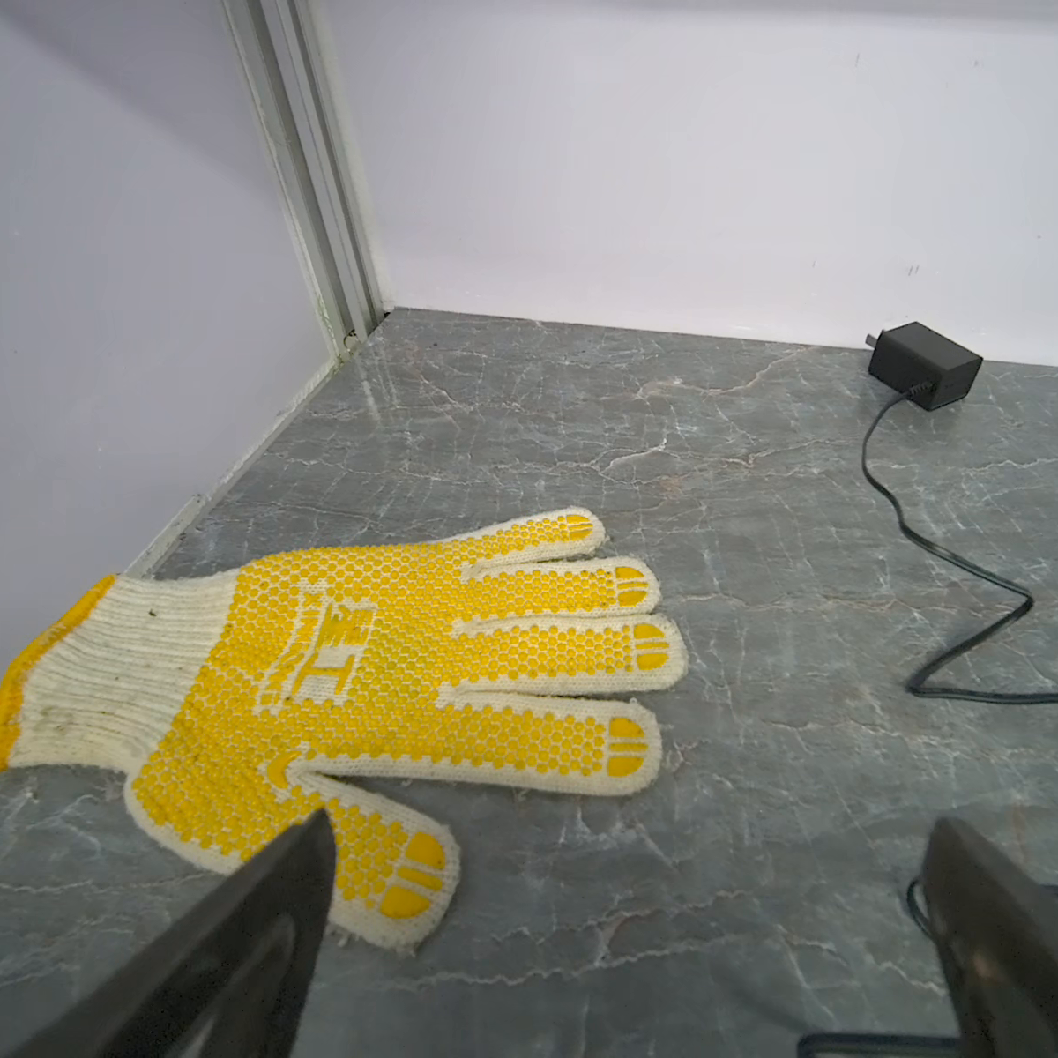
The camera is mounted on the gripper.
> Within the frame, could more equal-width items be lined up side by side to the right of the black plug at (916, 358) than to its left?
No
> From the camera's view, which side of the black plug should I push, right or left, to slide it away from the glove?
Left
> In a camera frame with z pointing forward, is the z-offset from the black plug to the glove negative or positive?
Negative
> If the true camera distance of the glove were mistakenly recorded as the distance of the black plug, would the recorded value for the black plug be too high or too low?
Too low
